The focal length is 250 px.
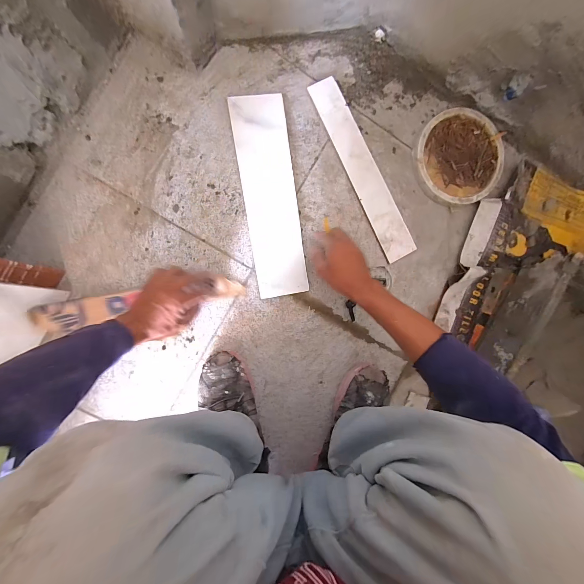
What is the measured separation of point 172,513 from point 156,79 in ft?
2.13

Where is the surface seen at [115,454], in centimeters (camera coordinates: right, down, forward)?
(-10.1, 9.3, 14.5)

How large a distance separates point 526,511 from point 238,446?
0.32 metres

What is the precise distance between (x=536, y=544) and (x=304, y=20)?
2.477ft

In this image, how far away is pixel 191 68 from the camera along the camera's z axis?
1.570ft

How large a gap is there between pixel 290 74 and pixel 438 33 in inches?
10.70

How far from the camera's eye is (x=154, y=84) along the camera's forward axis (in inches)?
18.67

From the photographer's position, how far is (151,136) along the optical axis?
480 millimetres

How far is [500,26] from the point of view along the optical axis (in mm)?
403

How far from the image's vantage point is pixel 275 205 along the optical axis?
1.674 feet

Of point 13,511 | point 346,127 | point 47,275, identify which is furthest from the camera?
point 346,127

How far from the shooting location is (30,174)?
0.43 meters

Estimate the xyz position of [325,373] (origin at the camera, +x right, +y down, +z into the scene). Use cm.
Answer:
(7.2, 17.5, 54.1)

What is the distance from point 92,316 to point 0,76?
35.4cm

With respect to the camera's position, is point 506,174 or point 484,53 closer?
point 484,53

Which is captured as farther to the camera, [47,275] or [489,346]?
[489,346]

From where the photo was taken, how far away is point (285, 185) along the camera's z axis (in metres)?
0.51

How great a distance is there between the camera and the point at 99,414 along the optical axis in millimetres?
502

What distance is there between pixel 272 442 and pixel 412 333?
14.80 inches

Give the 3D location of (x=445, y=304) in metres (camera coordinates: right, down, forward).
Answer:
(0.338, 0.027, 0.556)

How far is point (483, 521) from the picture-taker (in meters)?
0.14

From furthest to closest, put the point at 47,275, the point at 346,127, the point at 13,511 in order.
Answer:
the point at 346,127 → the point at 47,275 → the point at 13,511
